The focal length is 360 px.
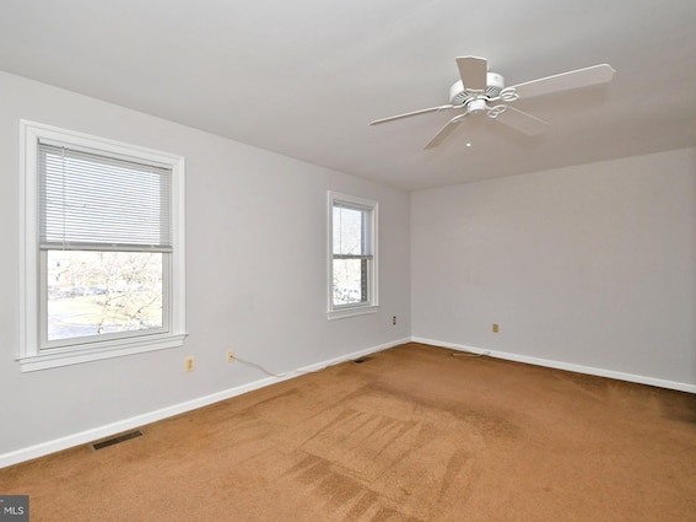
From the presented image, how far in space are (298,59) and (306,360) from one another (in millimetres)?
3024

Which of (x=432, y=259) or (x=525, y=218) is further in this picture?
(x=432, y=259)

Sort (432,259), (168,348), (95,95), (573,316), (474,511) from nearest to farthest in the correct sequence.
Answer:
1. (474,511)
2. (95,95)
3. (168,348)
4. (573,316)
5. (432,259)

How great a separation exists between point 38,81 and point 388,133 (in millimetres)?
2489

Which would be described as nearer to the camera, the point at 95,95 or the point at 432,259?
the point at 95,95

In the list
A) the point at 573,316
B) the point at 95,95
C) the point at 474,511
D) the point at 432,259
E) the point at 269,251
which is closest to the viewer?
the point at 474,511

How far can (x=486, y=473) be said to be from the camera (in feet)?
7.19

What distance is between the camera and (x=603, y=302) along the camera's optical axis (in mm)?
4146

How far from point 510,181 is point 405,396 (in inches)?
122

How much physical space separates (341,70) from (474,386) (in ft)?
10.3

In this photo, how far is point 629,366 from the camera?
399 centimetres

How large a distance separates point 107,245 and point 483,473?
291 cm

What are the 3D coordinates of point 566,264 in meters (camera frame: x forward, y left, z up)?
(4.37, -2.57, -0.04)

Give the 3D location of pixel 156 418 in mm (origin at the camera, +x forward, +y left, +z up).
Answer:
(2781, 1496, -1224)

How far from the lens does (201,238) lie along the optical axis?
310 cm

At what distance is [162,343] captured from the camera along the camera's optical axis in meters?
2.84

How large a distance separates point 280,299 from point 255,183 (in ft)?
3.94

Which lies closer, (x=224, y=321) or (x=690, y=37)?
(x=690, y=37)

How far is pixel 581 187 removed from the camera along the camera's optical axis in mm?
4255

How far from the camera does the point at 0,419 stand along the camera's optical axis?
2123mm

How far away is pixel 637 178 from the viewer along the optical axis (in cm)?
392

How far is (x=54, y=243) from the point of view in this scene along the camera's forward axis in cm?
234

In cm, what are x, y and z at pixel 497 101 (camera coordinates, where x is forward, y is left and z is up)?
(217, -88, 94)
